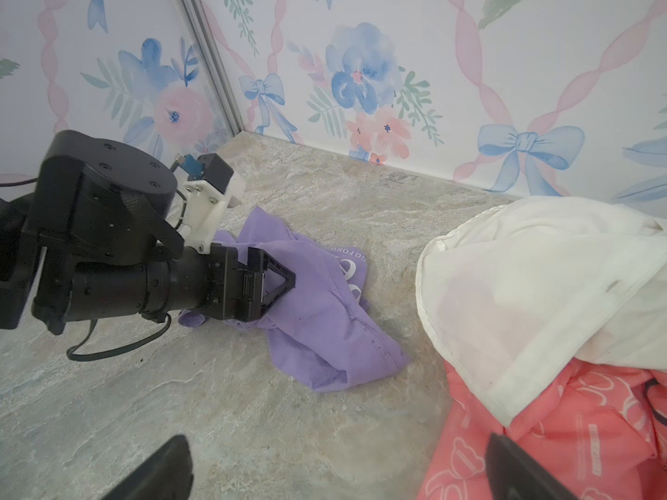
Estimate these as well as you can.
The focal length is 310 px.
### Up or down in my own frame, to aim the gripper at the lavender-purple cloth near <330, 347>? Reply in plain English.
It's down.

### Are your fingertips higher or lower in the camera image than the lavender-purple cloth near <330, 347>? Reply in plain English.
The fingertips are lower in the camera image.

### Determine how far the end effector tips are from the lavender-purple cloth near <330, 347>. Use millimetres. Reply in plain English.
The lavender-purple cloth near <330, 347> is 243 millimetres away.

